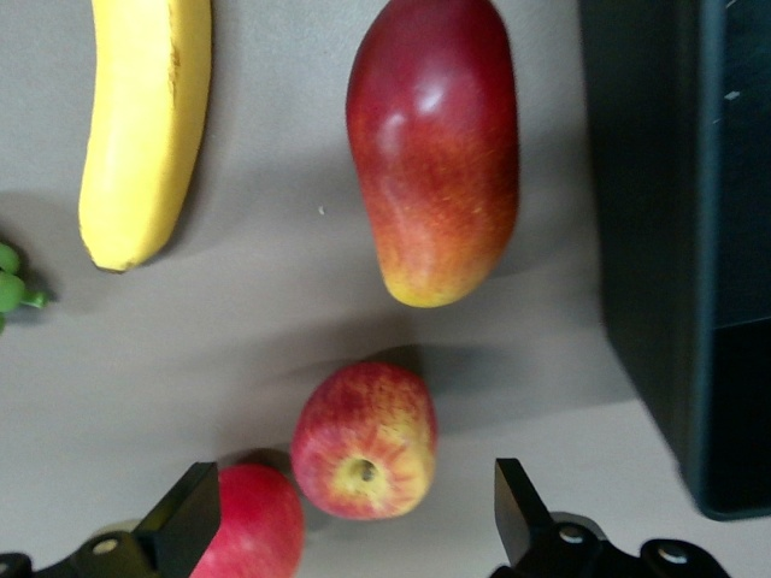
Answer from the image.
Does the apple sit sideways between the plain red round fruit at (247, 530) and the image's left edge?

no

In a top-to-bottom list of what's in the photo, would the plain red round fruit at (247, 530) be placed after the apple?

yes

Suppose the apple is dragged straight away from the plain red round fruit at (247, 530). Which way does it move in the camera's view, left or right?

right

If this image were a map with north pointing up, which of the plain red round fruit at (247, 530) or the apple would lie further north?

the apple

